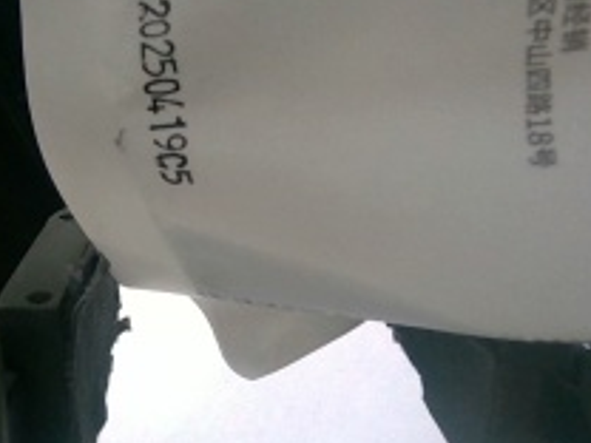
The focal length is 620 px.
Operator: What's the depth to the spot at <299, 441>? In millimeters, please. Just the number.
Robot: 276
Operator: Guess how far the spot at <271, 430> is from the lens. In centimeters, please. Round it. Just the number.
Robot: 29
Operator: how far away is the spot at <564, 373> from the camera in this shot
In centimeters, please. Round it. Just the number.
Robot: 8
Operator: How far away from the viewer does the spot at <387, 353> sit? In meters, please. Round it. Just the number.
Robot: 0.31
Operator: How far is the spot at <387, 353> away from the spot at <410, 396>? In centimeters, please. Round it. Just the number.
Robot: 3
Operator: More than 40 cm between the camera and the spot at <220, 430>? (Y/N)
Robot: N
